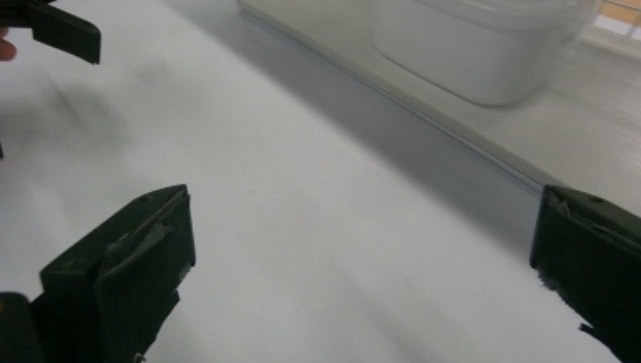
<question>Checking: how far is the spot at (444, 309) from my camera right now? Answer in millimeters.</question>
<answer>168</answer>
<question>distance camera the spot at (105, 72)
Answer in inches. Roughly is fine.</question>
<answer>12</answer>
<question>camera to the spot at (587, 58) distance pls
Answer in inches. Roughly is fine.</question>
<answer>10</answer>
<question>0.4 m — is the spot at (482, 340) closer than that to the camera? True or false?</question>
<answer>true</answer>
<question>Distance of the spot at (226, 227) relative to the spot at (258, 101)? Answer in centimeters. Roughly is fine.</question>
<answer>11</answer>
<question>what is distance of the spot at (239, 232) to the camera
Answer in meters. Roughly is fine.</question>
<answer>0.20</answer>
